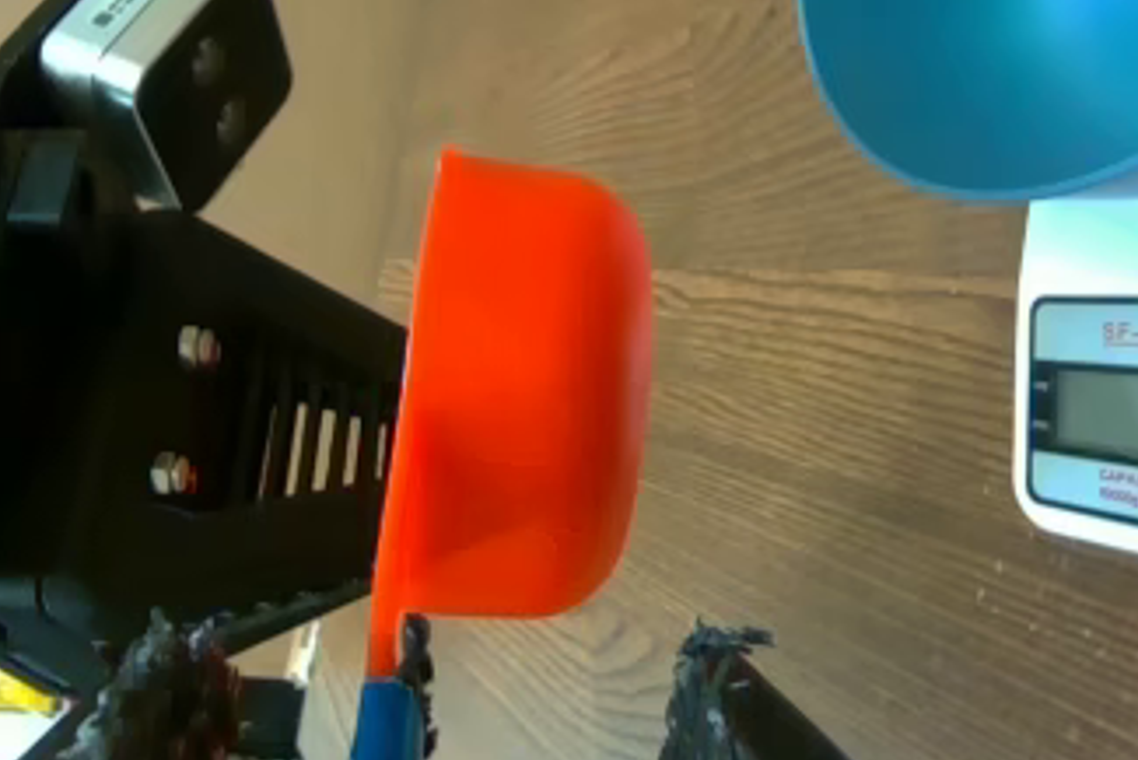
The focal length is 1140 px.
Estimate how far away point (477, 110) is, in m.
0.832
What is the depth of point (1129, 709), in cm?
28.6
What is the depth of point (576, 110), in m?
0.670
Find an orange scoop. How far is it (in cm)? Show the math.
Pixel: (533, 285)
Edges: (494, 613), (554, 172)
Size in pixels = √((554 − 494)² + (613 − 172)²) = 445 px
True size ≈ 5.6 cm
Depth = focal length × true size ÷ size in pixels = 1140 × 5.6 ÷ 445 = 14.3 cm
